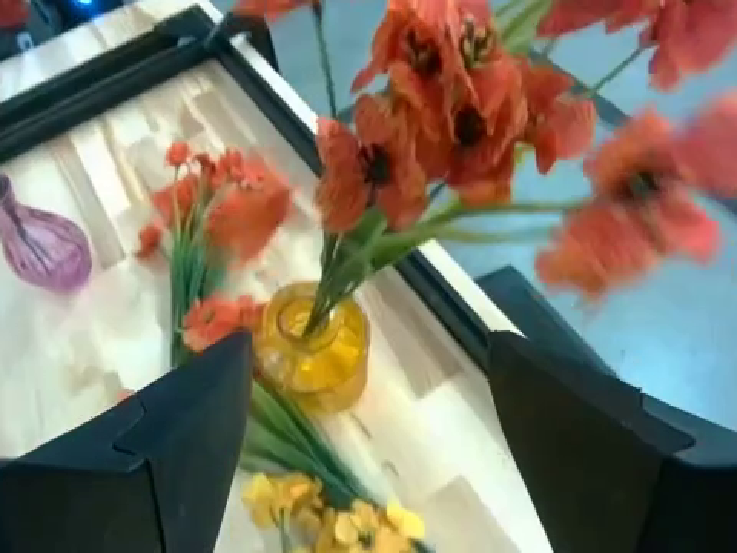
distant one of the spot at (346, 220), the spot at (231, 76): the spot at (231, 76)
the spot at (493, 131) distance from viewpoint: 15.7cm
camera-to-spot at (95, 370) distance: 38.0cm
the spot at (684, 440) depth estimate: 6.5cm
closer to viewer the spot at (369, 398) vs the spot at (60, 152): the spot at (369, 398)
the spot at (95, 370) / the spot at (493, 131) distance: 35.9cm
spatial distance the spot at (60, 152) to the spot at (231, 76): 20.0cm
